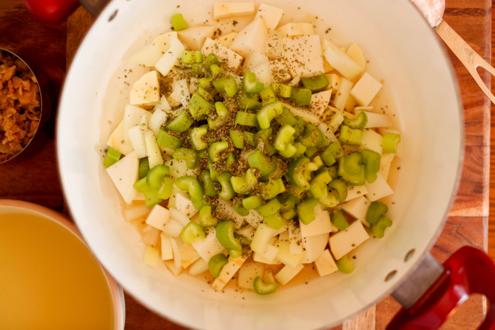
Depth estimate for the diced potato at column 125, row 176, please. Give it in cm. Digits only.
28.9
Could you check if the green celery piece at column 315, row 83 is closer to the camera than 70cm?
Yes.
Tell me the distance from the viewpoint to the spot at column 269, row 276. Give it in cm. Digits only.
29.4
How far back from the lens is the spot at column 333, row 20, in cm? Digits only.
30.0
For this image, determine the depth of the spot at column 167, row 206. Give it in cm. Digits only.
30.0
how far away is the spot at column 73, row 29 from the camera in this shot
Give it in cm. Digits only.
31.1
